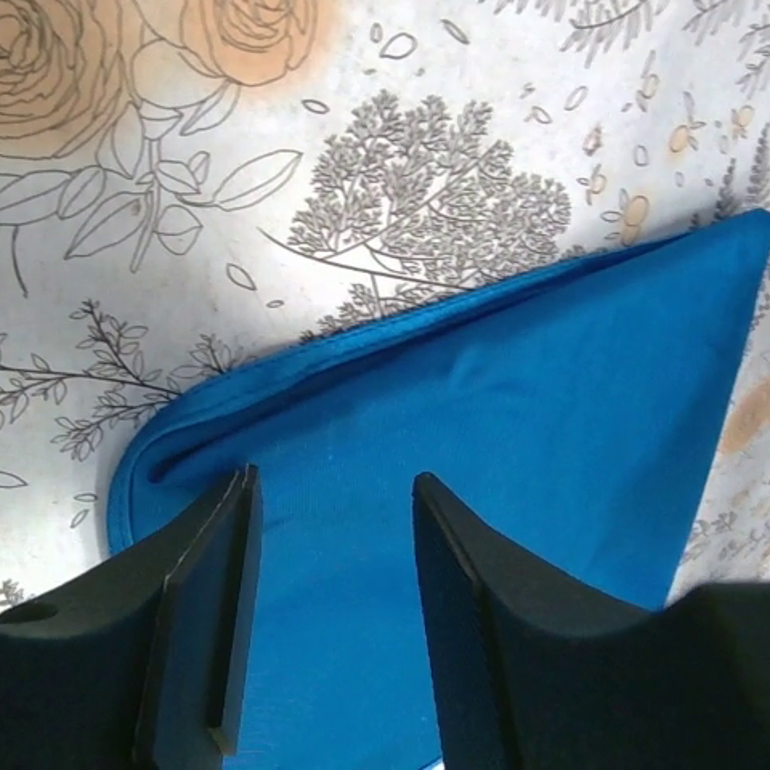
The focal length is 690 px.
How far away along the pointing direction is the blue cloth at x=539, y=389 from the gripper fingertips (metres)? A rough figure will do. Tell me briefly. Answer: 0.06 m more.
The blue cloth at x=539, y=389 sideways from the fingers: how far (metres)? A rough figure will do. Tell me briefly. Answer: For the blue cloth at x=539, y=389: 0.07 m right.
